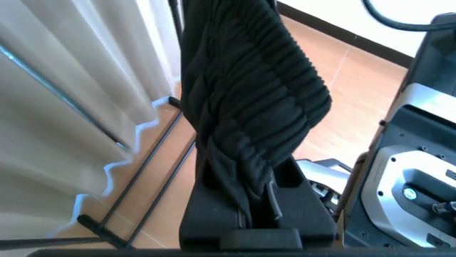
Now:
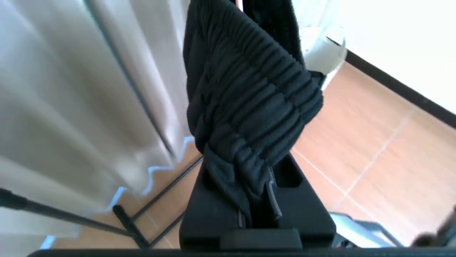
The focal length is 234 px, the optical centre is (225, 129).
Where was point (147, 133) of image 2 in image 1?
[87, 131]
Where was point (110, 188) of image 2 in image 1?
[69, 201]
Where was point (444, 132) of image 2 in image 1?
[375, 63]
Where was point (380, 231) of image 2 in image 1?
[336, 165]
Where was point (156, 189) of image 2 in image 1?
[119, 186]
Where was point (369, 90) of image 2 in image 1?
[306, 37]
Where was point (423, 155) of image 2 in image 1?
[362, 88]
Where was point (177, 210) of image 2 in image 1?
[147, 201]
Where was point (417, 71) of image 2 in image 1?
[343, 10]
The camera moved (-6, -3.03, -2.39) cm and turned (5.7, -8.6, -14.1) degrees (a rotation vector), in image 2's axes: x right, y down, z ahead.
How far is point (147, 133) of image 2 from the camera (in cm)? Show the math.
Match in image 1: (87, 131)
Lens distortion: small
Corrected for the turn = (87, 131) rotated by (-5.7, 8.6, 14.1) degrees = (131, 126)
Disparity in x = 131 − 147 = -16 px
Pixels from centre = 131 − 225 = -94 px
Depth = (focal length × move right − pixels from centre × move ahead) / disparity = (234 × (-6) − (-94) × (-2.39)) / (-16) = (-1404 − 224.66) / (-16) = -1628.66 / (-16) = 101.8 cm
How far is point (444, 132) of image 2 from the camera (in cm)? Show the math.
Match in image 1: (375, 63)
Lens distortion: small
Corrected for the turn = (375, 63) rotated by (-5.7, 8.6, 14.1) degrees = (437, 128)
Disparity in x = 437 − 444 = -7 px, too small to triangulate
Estimated depth ≈ 143.6 cm
